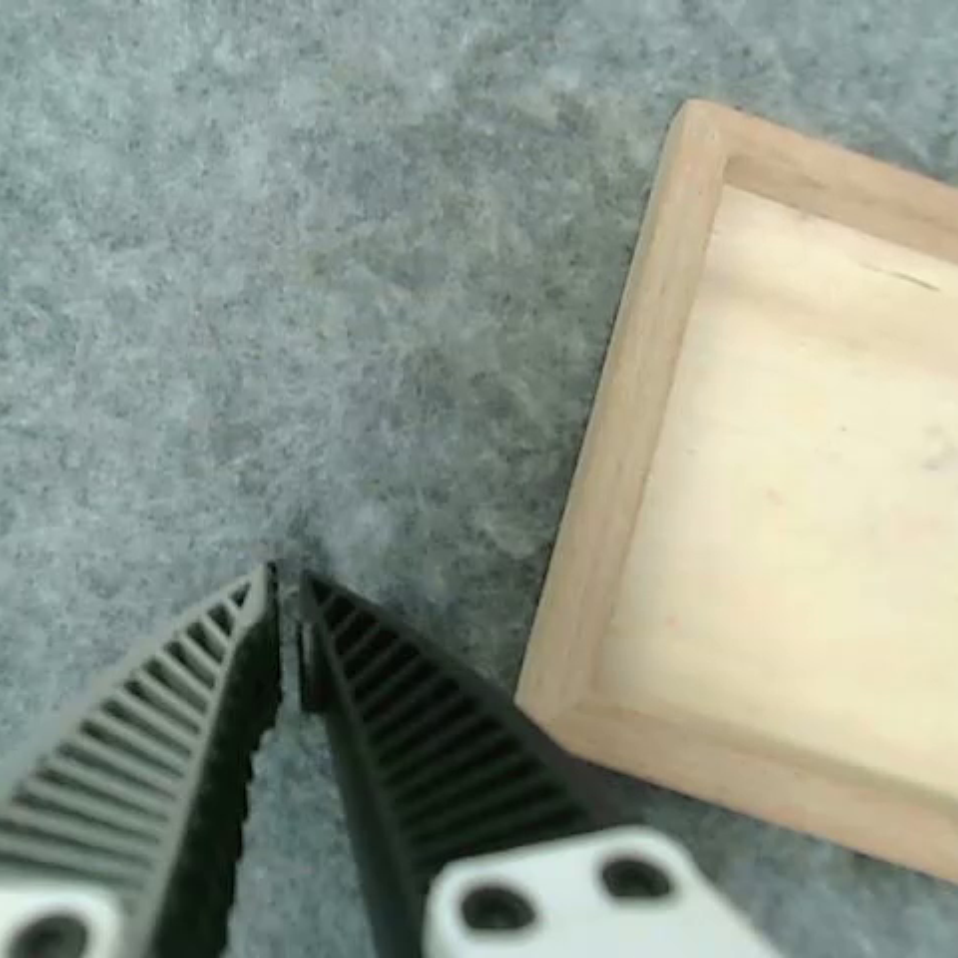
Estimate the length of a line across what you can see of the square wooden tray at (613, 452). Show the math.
Real span ≈ 12.3 cm
Edge pixels: (759, 817), (933, 179)
Span in the image = √((933 - 759)² + (817 - 179)²) = 661 px
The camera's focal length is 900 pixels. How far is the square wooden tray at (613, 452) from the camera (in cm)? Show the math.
Depth = focal length × real span / span in the image = 900 × 12.3 / 661 = 16.7 cm
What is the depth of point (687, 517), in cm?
16.6
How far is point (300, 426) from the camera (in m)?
0.167
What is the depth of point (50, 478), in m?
0.164
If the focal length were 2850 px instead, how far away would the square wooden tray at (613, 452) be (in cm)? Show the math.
Depth = focal length × real span / span in the image = 2850 × 12.3 / 661 = 53.0 cm
